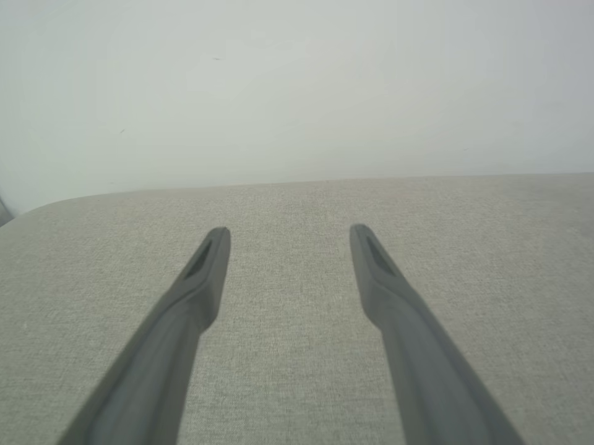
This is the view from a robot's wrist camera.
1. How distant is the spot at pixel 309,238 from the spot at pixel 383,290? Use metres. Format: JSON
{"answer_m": 0.243}
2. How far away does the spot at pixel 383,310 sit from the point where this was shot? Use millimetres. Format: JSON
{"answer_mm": 76}
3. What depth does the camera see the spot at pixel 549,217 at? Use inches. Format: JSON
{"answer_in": 12.9}
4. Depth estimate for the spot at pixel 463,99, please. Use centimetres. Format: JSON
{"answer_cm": 56.7}
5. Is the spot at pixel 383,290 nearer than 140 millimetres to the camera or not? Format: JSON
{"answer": true}
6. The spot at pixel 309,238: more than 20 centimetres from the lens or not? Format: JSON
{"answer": true}
